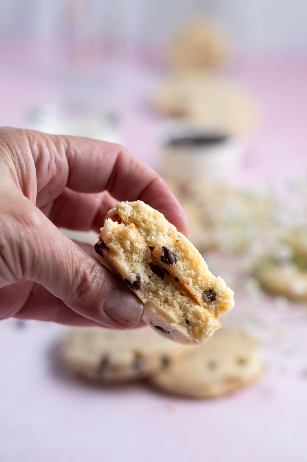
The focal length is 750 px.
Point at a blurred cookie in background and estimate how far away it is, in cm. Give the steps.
Location: (116, 353)
Endpoints: (61, 353), (179, 353)
Size in pixels = 179 − 61 = 118 px
Real size ≈ 6.8 cm
Distance from the camera = focal length × real size / size in pixels = 750 × 6.8 / 118 = 43.2 cm
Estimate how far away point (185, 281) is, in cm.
33.7
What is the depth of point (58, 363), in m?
0.454
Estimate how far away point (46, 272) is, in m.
0.314
